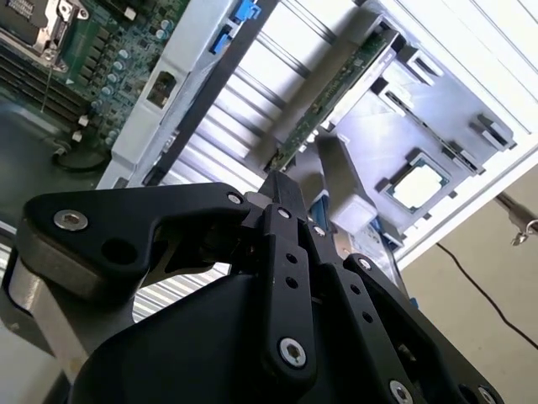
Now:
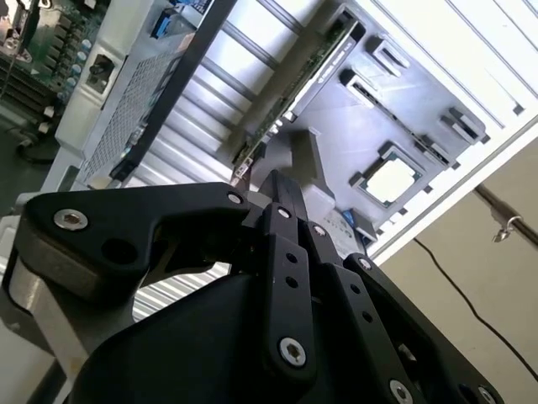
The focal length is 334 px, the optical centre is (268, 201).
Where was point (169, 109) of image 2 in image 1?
[200, 118]
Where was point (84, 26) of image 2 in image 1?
[121, 37]
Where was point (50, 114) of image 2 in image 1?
[84, 123]
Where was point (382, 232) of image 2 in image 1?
[405, 237]
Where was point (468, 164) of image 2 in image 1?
[494, 170]
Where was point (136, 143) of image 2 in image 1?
[167, 151]
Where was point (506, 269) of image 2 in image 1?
[513, 270]
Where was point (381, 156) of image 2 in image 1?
[409, 163]
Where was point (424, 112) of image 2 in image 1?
[453, 119]
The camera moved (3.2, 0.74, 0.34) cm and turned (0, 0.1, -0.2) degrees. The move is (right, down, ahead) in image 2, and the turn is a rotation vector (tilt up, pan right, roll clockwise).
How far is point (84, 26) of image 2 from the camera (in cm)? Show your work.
In image 1: (121, 37)
Lens distortion: small
Without the rotation = (121, 37) rotated by (0, -0.1, 0.2) degrees = (121, 36)
Disparity in x = 121 − 84 = 37 px
Pixels from centre = 121 − 268 = -147 px
Depth = (focal length × move right − pixels from centre × move ahead) / disparity = (334 × 3.2 − (-147) × 0.34) / 37 = (1068.8 − (-49.98)) / 37 = 1118.78 / 37 = 30.2 cm
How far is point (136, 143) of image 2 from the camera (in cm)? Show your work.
In image 1: (167, 151)
Lens distortion: small
Without the rotation = (167, 151) rotated by (0, -0.1, 0.2) degrees = (167, 151)
Disparity in x = 167 − 136 = 31 px
Pixels from centre = 167 − 268 = -101 px
Depth = (focal length × move right − pixels from centre × move ahead) / disparity = (334 × 3.2 − (-101) × 0.34) / 31 = (1068.8 − (-34.34)) / 31 = 1103.14 / 31 = 35.6 cm
